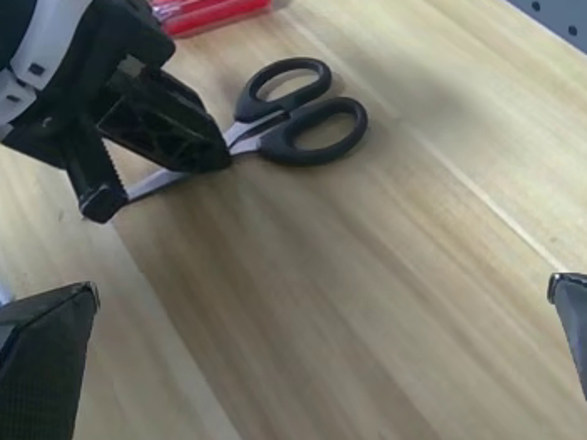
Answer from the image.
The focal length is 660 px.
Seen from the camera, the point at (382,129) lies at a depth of 335 mm.
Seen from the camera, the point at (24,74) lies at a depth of 216 mm.
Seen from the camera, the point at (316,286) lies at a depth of 288 mm.
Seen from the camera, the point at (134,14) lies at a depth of 244 mm.
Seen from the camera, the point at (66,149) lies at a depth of 258 mm.
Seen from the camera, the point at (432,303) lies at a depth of 277 mm.
